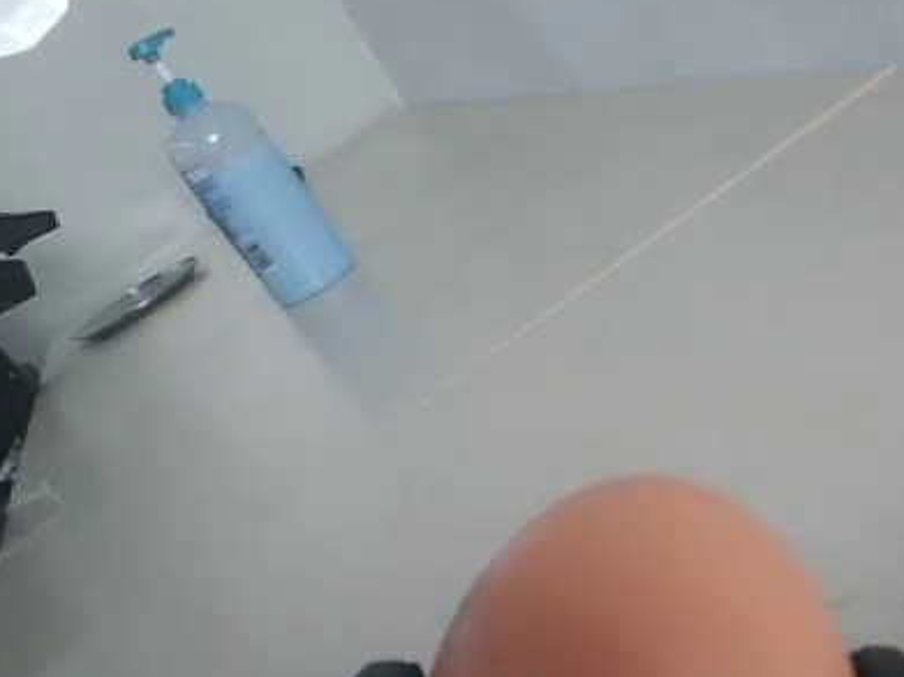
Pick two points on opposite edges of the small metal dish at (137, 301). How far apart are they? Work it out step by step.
Actual size ≈ 19.2 cm
Opposite edges: (78, 339), (198, 260)
Size in the image = sqrt((198 - 78)^2 + (339 - 260)^2) = 144 px
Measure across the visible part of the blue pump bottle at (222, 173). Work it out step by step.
Actual size ≈ 8.7 cm
Opposite edges: (194, 197), (268, 137)
Size in the image = sqrt((268 - 194)^2 + (197 - 137)^2) = 95 px
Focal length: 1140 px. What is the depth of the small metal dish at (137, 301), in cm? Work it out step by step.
Distance = focal length * actual size / size in the image = 1140 * 19.2 / 144 = 152.0 cm
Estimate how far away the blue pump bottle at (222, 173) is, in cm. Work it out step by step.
Distance = focal length * actual size / size in the image = 1140 * 8.7 / 95 = 104.4 cm
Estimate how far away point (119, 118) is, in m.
1.841
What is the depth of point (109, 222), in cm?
186.0
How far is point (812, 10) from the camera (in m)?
0.786
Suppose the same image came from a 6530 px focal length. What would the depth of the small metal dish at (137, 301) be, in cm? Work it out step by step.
Distance = focal length * actual size / size in the image = 6530 * 19.2 / 144 = 870.7 cm
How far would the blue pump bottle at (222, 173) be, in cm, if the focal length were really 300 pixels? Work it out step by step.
Distance = focal length * actual size / size in the image = 300 * 8.7 / 95 = 27.5 cm
